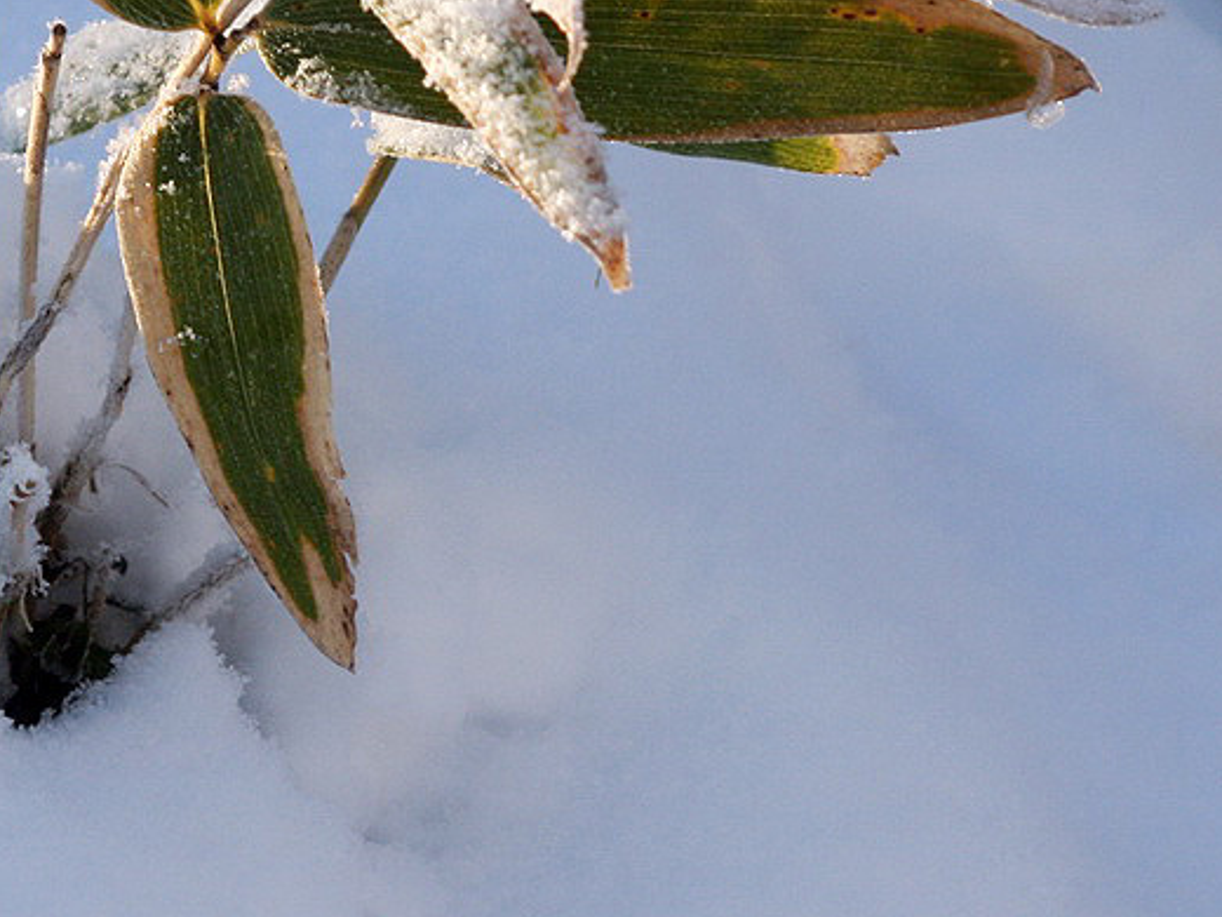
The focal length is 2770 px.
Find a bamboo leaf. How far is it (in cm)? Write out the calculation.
Position in the image: (710, 48)
Endpoints: (257, 41), (1082, 62)
Size in the image = √((1082 − 257)² + (62 − 41)²) = 825 px
Real size ≈ 14.0 cm
Depth = focal length × real size / size in the image = 2770 × 14.0 / 825 = 47.0 cm
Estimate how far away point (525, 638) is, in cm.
58.3
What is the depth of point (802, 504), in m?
0.627
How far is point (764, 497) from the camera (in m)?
0.624
